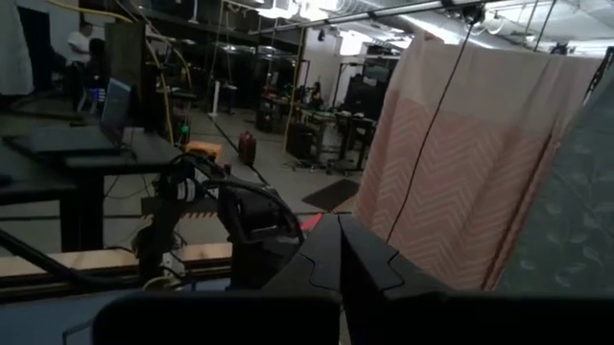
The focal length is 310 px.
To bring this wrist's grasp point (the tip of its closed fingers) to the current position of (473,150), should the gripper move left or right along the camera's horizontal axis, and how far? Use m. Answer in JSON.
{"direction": "right", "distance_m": 0.850}

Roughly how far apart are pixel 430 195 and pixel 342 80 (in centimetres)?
456.5

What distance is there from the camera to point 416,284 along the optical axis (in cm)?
6.1

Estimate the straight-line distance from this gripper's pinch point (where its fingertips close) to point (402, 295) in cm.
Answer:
5.3

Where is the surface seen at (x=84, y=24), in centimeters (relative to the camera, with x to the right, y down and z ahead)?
(-367.4, -245.0, 507.6)

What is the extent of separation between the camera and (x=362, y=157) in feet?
17.557

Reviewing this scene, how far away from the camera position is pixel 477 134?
5.291 ft

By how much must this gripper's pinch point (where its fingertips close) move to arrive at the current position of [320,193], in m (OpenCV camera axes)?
(0.138, 0.230, 4.011)

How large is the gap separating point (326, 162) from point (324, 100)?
4.911 feet

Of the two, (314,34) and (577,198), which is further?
(314,34)

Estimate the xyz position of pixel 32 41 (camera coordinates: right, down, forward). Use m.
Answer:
(-4.455, -2.129, 4.997)

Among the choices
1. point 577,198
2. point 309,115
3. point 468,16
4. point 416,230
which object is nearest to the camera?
point 577,198

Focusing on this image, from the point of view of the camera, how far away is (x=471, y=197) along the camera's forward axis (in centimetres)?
168.6

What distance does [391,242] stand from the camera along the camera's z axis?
1.970 m

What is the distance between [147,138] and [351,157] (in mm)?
4248

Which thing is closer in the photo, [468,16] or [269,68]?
[468,16]

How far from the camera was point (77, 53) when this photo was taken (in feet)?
16.754

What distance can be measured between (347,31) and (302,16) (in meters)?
0.888

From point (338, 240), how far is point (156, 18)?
6.700 meters

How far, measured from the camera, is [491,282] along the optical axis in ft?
5.438

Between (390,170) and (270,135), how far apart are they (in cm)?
468.4

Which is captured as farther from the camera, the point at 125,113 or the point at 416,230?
the point at 416,230

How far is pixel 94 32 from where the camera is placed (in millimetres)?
5060

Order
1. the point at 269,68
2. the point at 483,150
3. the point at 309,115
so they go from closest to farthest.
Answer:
the point at 483,150 → the point at 309,115 → the point at 269,68

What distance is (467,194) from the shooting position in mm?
1691

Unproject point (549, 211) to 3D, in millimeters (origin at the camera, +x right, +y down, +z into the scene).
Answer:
(1136, 176, 1472)

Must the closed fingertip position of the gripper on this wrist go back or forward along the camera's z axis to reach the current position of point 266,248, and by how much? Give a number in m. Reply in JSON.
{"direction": "forward", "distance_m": 0.261}
